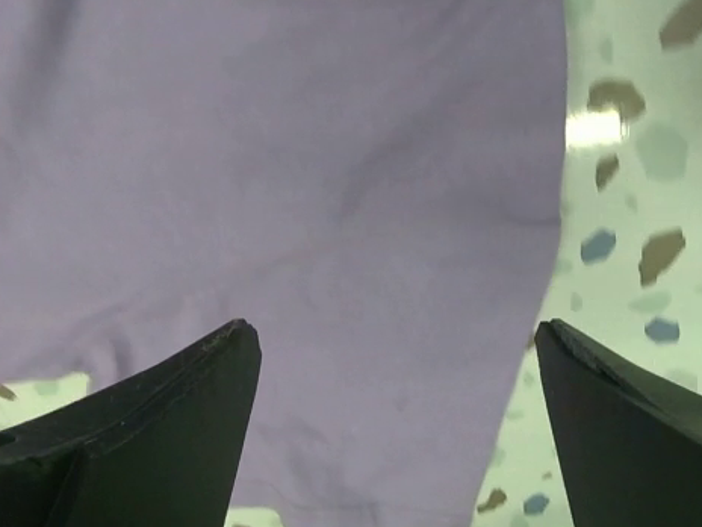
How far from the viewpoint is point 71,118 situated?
238 millimetres

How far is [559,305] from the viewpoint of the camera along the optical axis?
0.808ft

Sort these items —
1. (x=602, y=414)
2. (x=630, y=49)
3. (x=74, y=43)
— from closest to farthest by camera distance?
(x=602, y=414)
(x=630, y=49)
(x=74, y=43)

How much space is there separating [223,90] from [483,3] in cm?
9.9

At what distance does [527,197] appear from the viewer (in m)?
0.228

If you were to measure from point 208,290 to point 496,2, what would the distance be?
164 millimetres

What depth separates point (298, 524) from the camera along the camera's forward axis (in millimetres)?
323

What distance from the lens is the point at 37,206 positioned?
256 millimetres

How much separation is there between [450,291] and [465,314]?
0.013 meters

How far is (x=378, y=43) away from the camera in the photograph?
210 millimetres

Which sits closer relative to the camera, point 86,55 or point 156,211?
point 86,55

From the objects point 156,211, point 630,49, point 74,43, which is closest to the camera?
point 630,49

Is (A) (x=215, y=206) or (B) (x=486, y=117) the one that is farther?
(A) (x=215, y=206)

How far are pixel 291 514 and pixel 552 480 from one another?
0.138 m

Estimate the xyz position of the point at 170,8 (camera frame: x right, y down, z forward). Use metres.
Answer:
(-0.064, -0.090, 0.215)

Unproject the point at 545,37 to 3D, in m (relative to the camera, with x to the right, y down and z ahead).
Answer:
(0.068, -0.079, 0.202)

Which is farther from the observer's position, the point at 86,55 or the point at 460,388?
the point at 460,388

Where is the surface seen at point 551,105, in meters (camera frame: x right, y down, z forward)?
(0.073, -0.058, 0.211)

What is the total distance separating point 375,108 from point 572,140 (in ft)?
0.244

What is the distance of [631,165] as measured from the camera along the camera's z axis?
21.7 cm

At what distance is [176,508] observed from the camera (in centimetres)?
9.9

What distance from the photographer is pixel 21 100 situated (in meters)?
0.234
